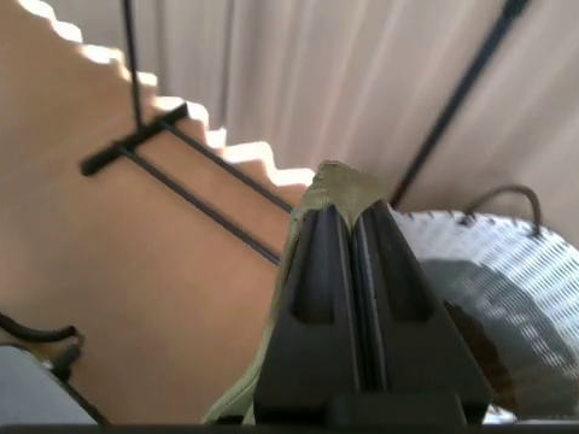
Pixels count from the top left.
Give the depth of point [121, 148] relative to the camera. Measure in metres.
Point [121, 148] sits about 1.156 m away.

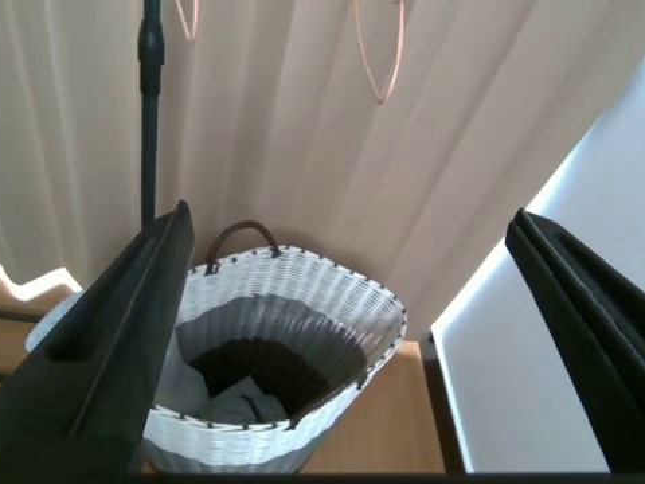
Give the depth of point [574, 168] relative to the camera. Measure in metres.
Point [574, 168] sits about 0.915 m away.

